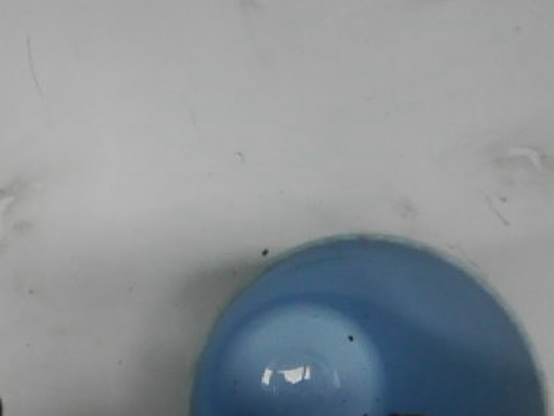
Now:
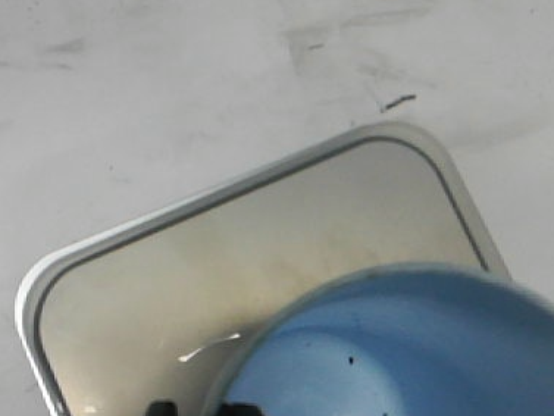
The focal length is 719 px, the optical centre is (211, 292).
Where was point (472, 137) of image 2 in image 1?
out of view
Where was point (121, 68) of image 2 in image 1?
out of view
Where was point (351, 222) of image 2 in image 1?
out of view
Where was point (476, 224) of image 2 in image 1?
out of view
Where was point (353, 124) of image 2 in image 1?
out of view
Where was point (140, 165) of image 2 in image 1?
out of view
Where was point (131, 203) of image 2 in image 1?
out of view
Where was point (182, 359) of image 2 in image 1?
out of view
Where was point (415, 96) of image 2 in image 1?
out of view
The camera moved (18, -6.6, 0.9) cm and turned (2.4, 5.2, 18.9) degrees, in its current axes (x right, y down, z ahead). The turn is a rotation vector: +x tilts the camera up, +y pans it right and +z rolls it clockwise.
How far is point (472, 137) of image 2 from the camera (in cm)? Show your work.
Match in image 1: out of view, so can't triangulate
Depth by eye ~ 26.9 cm
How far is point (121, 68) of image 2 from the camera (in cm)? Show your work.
Match in image 1: out of view, so can't triangulate
Depth by eye ~ 25.9 cm
